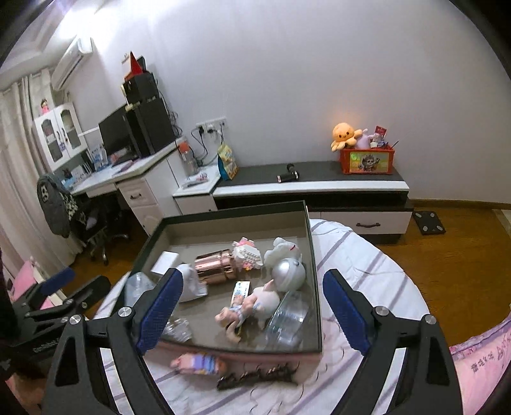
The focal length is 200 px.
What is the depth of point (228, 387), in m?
0.16
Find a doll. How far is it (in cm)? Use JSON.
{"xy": [252, 305], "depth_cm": 19.6}
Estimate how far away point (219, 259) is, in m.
0.27
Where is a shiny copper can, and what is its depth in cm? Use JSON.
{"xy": [217, 267], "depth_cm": 26.2}
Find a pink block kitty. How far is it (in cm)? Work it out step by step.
Location: (247, 254)
Edge pixels: (233, 260), (258, 249)
Size in pixels = sqrt((258 - 233)^2 + (260 - 249)^2) = 27 px
Real size: about 4.0 cm
Distance from the camera = focal length * real size / size in pixels = 200 * 4.0 / 27 = 29.6 cm
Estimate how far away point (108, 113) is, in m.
1.32
